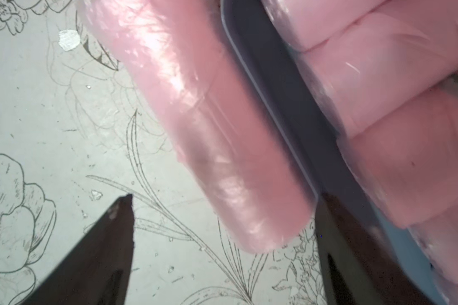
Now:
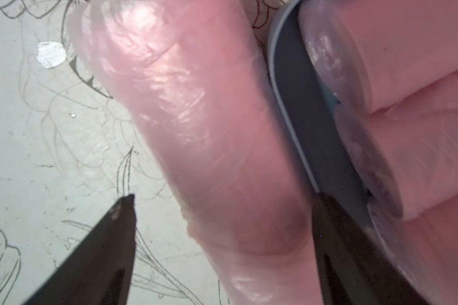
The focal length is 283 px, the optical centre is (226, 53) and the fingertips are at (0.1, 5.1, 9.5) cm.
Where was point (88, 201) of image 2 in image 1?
[105, 157]
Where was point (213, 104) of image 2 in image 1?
[179, 46]
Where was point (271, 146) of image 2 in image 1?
[229, 78]
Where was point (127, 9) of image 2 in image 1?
out of view
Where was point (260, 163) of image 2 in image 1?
[220, 91]
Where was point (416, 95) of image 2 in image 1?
[345, 31]
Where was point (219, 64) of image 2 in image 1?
[181, 16]
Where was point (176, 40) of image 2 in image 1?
[148, 0]
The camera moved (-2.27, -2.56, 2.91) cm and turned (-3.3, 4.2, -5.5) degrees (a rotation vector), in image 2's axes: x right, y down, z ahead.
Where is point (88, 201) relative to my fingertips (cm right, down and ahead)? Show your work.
In image 1: (105, 157)
Lens distortion: small
Corrected for the turn = (105, 157) rotated by (3.3, -4.2, 5.5) degrees = (73, 129)
Shift in y = 129 - 201 = -72 px
Pixels from centre = 129 - 53 = 76 px
Depth = (focal length * move down - pixels from centre * move ahead) / shift = (283 * (-2.56) - 76 * 2.91) / (-72) = (-724.48 - 221.16) / (-72) = -945.64 / (-72) = 13.1 cm
Right of the camera ~ -6.4 cm
Down from the camera ~ 6.4 cm
From the fingertips = (right, down, depth) - fingertips = (-6.4, 6.4, 13.1) - (0.1, 5.1, 9.5) = (-6.5, 1.3, 3.6) cm
Would closing now pinch that exact spot? no
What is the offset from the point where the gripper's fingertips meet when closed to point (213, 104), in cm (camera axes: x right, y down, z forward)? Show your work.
In image 1: (179, 46)
Lens distortion: small
Corrected for the turn = (179, 46) rotated by (3.3, -4.2, 5.5) degrees = (159, 24)
Shift in y = 24 - 104 = -80 px
Pixels from centre = 24 - 53 = -29 px
Depth = (focal length * move down - pixels from centre * move ahead) / shift = (283 * (-2.56) - (-29) * 2.91) / (-80) = (-724.48 - (-84.39)) / (-80) = -640.09 / (-80) = 8.0 cm
Right of the camera = (x - centre x) * depth / focal length = (213 - 226) * 8.0 / 283 = -0.4 cm
Down from the camera = (y - centre y) * depth / focal length = (104 - 53) * 8.0 / 283 = 1.4 cm
From the fingertips = (right, down, depth) - fingertips = (-0.4, 1.4, 8.0) - (0.1, 5.1, 9.5) = (-0.5, -3.7, -1.5) cm
Would closing now pinch that exact spot? no
